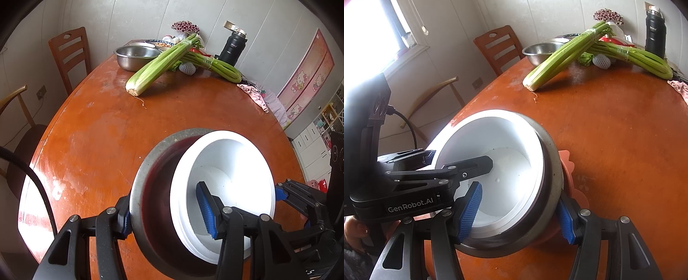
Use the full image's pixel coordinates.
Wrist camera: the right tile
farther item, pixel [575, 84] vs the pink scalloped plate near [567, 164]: pixel [575, 84]
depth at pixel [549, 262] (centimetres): 12.5
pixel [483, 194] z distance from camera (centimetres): 13.9
